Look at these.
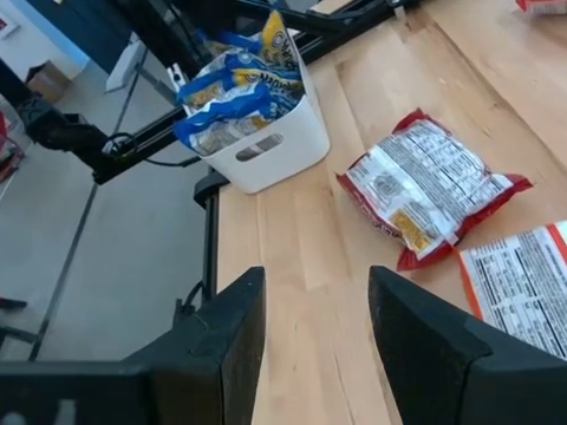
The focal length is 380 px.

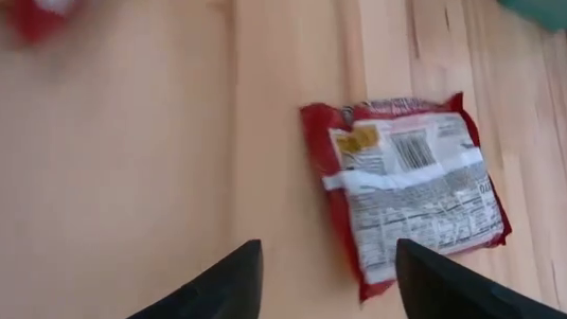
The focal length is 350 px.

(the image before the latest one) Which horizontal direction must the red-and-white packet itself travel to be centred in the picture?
left
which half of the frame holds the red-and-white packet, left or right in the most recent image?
right
